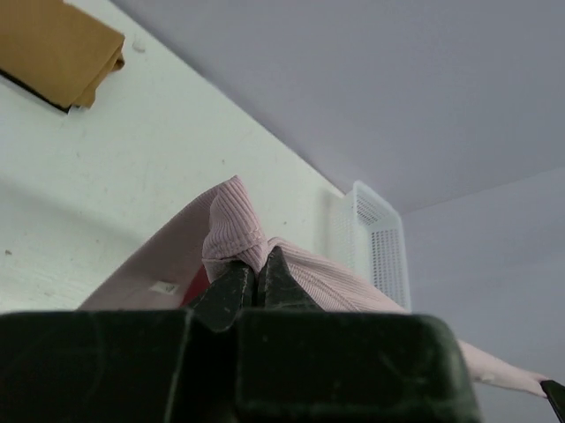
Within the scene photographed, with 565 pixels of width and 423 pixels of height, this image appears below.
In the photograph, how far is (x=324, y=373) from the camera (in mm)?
31

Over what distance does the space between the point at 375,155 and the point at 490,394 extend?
614mm

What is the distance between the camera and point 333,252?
89.8cm

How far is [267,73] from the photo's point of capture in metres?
0.743

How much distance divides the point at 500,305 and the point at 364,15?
2.365 feet

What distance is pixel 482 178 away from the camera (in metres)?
0.929

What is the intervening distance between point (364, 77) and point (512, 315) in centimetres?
64.3

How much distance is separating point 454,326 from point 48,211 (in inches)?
35.84

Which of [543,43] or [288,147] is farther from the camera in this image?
[288,147]

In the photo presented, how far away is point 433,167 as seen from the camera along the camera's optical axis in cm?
92.2

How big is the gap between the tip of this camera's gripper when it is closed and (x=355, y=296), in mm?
69

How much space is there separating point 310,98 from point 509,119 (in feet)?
1.450

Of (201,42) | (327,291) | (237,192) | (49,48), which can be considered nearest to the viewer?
(237,192)

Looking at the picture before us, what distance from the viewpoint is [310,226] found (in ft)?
2.887

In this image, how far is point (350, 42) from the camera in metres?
0.659

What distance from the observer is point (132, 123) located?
59.7cm

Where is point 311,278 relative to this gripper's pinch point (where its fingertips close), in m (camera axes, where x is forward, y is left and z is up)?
(0.021, -0.023, -0.014)

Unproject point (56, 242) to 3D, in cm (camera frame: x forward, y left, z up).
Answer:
(46.1, 29.4, -3.8)

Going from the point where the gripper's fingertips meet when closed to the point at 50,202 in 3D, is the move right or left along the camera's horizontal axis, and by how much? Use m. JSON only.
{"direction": "left", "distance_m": 0.303}

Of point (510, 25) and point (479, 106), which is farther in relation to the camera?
point (479, 106)

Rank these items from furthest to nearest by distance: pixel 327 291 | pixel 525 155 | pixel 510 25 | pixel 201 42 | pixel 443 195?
1. pixel 443 195
2. pixel 525 155
3. pixel 201 42
4. pixel 510 25
5. pixel 327 291

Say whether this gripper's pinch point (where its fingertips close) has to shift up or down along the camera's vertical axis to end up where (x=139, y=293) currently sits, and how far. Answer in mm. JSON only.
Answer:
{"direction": "down", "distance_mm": 25}

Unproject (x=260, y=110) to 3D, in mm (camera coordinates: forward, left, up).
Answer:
(834, 36, 251)

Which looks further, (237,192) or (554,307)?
(554,307)

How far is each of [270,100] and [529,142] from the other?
0.612 metres

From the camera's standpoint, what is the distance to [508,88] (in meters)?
0.694

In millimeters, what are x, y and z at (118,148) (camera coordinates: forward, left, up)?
(564, 257, 109)
